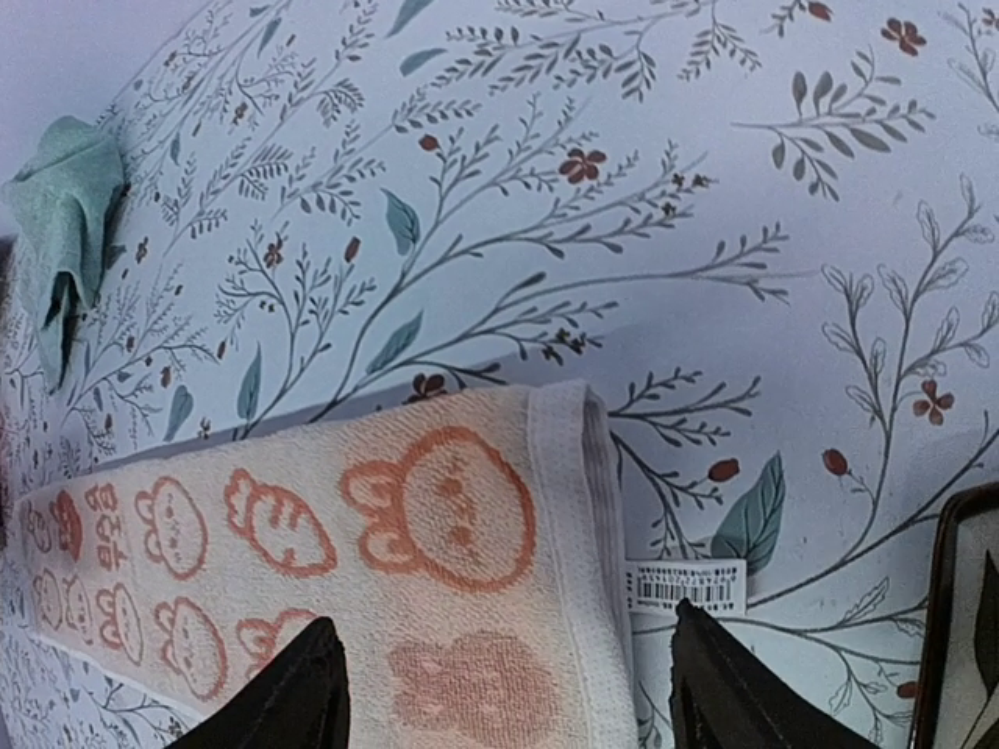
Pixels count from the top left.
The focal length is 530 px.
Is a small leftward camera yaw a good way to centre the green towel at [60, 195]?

Yes

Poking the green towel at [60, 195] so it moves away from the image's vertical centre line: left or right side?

Right

